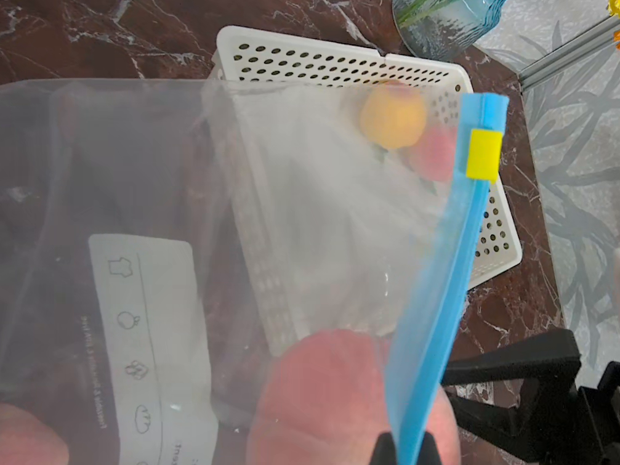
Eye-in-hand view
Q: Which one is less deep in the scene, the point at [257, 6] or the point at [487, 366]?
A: the point at [487, 366]
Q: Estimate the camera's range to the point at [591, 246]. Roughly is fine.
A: 710 millimetres
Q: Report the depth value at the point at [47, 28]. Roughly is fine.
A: 358 millimetres
